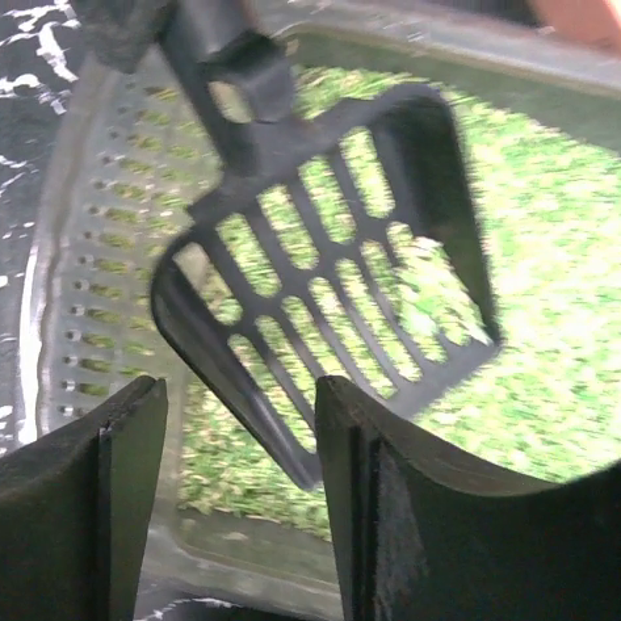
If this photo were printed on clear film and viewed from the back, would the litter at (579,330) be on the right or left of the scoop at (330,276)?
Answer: Left.
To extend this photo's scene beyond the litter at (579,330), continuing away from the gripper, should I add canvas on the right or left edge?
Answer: Right.
